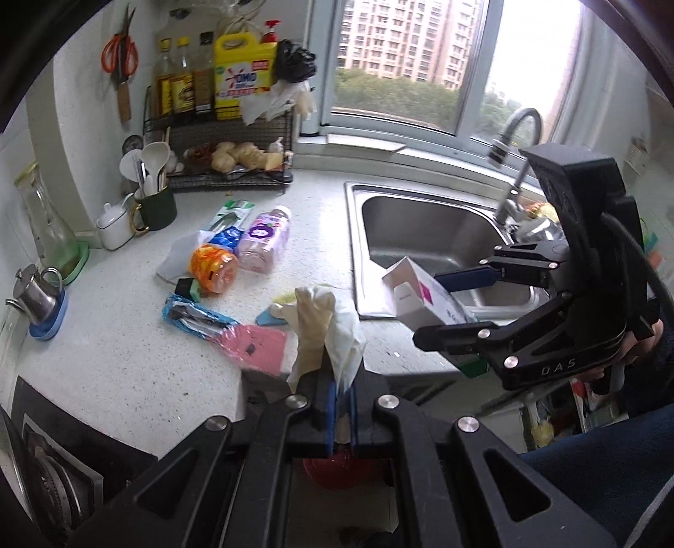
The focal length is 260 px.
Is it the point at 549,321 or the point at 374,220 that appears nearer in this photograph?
the point at 549,321

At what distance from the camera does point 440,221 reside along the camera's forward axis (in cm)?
67.4

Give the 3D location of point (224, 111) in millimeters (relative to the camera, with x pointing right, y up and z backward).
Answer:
(-259, 383, -436)

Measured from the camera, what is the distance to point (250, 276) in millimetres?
396

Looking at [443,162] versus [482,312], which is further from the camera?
[443,162]

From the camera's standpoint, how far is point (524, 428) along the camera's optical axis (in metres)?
0.91

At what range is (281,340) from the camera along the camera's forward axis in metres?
0.32

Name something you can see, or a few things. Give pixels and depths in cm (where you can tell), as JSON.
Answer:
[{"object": "crumpled white glove", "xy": [326, 332]}, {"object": "countertop", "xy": [126, 358], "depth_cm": 26.3}, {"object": "pink wrapper", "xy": [261, 350], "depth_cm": 31.3}, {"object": "sink", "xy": [442, 235], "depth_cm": 70.9}, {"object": "green-and-white package", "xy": [229, 215], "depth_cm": 46.7}, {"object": "pink-labelled bottle", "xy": [263, 244], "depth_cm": 37.6}]

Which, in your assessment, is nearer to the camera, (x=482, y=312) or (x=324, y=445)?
(x=324, y=445)

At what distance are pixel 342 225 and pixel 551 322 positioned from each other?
0.44 meters

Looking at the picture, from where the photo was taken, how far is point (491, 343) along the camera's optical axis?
12.1 centimetres

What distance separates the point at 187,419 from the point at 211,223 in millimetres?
354

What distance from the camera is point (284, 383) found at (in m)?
0.32

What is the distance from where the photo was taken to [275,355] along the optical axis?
312 mm

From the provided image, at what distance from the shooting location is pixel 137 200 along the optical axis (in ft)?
1.24

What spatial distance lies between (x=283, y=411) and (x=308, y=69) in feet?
1.90

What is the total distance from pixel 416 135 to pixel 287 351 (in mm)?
723

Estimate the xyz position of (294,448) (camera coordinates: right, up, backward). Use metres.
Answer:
(-0.014, -0.050, -0.065)
